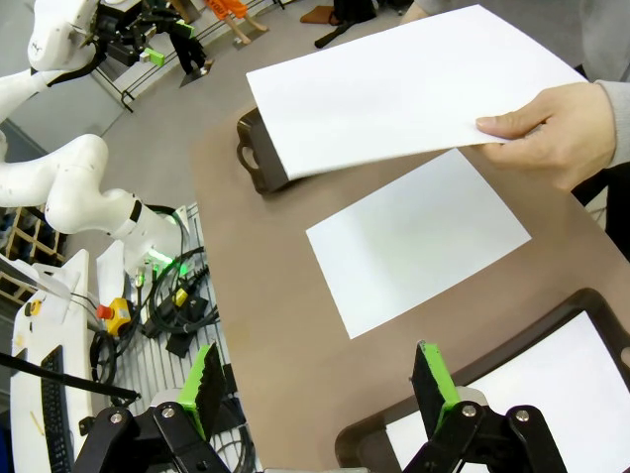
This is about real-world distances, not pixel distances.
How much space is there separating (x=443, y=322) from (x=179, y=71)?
4120 millimetres

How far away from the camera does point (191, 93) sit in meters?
3.12

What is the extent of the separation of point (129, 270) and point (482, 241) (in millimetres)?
844

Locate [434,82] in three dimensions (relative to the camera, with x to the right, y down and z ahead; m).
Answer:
(0.114, -0.148, 0.309)

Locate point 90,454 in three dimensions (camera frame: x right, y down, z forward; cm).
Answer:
(-5.9, 5.7, 6.8)

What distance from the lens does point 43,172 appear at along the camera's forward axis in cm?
63.1

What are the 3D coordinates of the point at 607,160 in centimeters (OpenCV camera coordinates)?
(25.3, -6.8, 23.0)

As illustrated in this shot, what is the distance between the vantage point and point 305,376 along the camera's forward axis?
0.48 meters

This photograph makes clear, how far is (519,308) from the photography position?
1.336ft

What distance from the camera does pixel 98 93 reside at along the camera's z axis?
3506mm

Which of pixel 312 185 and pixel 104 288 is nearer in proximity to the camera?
pixel 312 185

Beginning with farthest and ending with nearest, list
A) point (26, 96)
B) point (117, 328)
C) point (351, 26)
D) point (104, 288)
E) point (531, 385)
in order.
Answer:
point (351, 26) → point (104, 288) → point (117, 328) → point (26, 96) → point (531, 385)

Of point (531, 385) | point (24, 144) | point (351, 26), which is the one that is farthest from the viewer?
point (24, 144)

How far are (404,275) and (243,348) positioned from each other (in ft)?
0.91

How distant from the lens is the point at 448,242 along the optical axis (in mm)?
496

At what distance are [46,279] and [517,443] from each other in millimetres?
1226

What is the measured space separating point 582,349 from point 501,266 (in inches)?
6.43

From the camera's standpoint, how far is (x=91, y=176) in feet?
2.23

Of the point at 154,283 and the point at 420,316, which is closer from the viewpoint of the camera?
the point at 420,316

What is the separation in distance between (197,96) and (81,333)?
2682mm

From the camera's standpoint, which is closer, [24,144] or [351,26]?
[351,26]

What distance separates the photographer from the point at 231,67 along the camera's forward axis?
3038 mm

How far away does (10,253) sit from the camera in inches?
87.02
